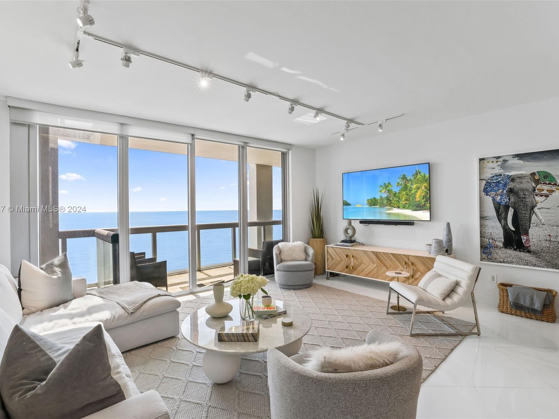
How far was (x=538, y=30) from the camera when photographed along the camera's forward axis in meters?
2.09

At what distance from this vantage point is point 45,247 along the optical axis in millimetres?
3358

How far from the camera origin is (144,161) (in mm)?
4150

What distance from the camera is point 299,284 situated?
4.78m

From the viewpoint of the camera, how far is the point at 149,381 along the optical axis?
2238 mm

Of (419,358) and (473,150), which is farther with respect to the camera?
(473,150)

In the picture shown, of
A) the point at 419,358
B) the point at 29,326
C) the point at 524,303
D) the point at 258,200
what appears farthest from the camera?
the point at 258,200

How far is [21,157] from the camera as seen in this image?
320 cm

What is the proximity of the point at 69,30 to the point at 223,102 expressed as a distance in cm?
159

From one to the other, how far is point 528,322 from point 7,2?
5.26 metres

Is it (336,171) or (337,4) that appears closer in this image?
(337,4)

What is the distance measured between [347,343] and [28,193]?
3.79m

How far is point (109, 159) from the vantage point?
12.6 ft

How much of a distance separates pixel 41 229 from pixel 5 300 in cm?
144

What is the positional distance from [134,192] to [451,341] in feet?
13.6

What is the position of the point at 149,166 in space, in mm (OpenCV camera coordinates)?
(-1876, -619, 4186)

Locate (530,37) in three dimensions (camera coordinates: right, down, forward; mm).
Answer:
(1825, -1251, 2172)

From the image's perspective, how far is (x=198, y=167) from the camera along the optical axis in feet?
15.3

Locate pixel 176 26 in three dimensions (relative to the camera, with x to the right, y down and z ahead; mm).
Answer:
(-695, -1231, 1961)

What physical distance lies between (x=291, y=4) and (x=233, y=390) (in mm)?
2609

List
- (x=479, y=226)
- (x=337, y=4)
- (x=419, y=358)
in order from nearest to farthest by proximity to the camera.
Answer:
1. (x=419, y=358)
2. (x=337, y=4)
3. (x=479, y=226)

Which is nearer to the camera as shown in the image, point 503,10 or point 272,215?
point 503,10

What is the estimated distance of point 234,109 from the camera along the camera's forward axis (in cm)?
358
